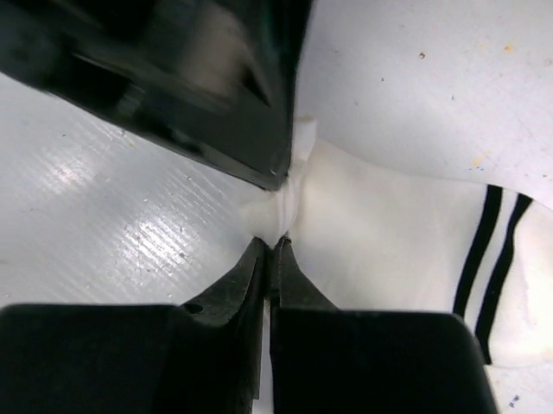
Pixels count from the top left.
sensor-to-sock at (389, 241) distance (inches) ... 6
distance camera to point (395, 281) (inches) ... 6
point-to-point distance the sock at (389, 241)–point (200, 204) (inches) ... 3
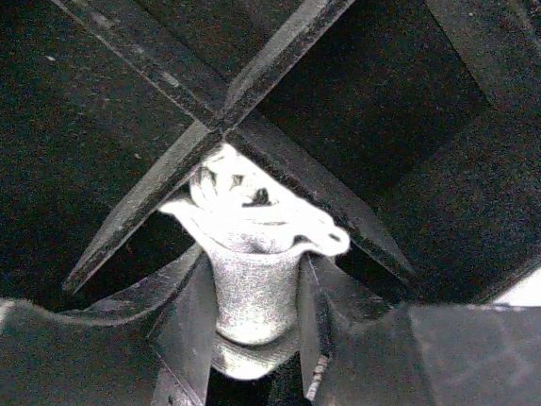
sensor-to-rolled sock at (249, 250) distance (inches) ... 5
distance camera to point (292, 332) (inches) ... 5
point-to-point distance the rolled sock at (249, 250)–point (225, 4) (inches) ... 3
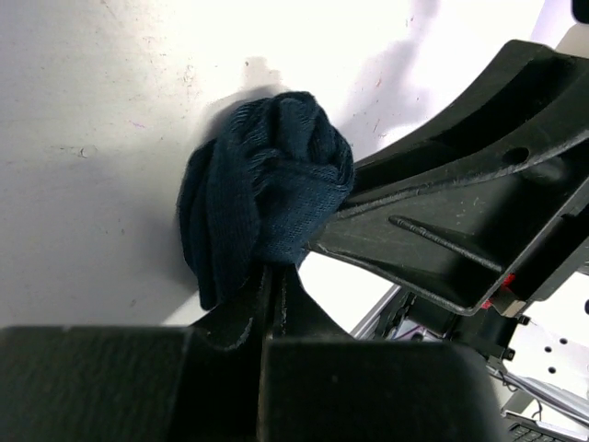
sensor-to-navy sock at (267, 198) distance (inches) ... 5
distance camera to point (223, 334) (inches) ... 3
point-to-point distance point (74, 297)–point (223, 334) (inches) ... 2
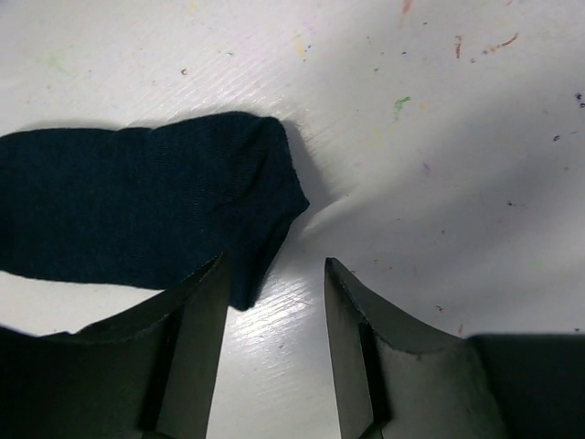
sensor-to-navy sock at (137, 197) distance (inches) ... 7
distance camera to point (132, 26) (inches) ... 7
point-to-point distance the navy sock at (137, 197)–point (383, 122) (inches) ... 5
